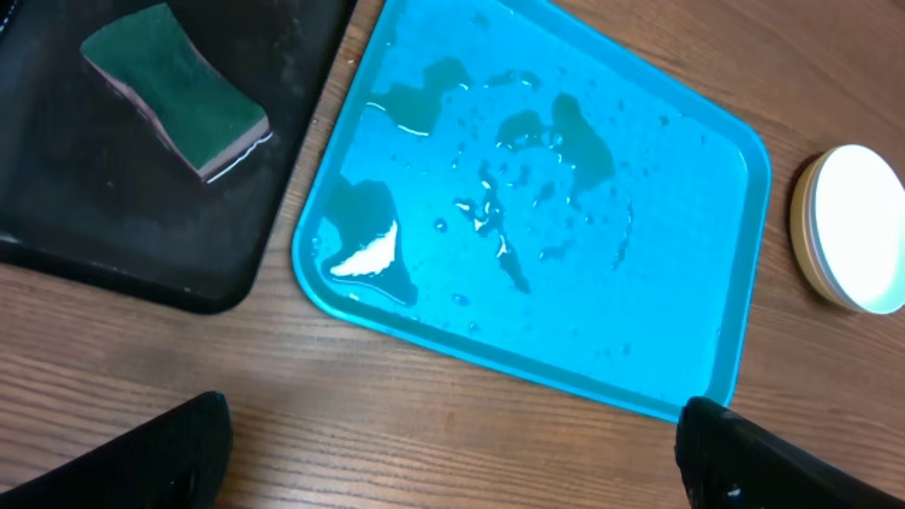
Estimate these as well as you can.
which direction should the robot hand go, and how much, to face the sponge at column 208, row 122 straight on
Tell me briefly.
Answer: 14.7 cm to the left and 2.4 cm up, roughly.
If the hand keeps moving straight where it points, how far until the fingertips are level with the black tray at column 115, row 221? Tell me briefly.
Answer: Approximately 18.5 cm.
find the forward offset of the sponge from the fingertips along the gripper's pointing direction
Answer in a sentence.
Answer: It's 21.0 cm.
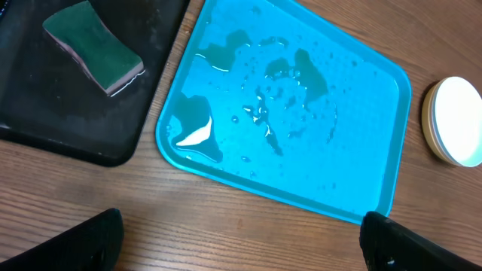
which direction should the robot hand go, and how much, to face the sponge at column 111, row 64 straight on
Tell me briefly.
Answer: 14.7 cm to the left and 2.5 cm up, roughly.
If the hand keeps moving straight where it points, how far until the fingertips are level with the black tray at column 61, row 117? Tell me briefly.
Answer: Approximately 18.5 cm.
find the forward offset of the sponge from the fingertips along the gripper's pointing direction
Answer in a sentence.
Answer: It's 21.0 cm.
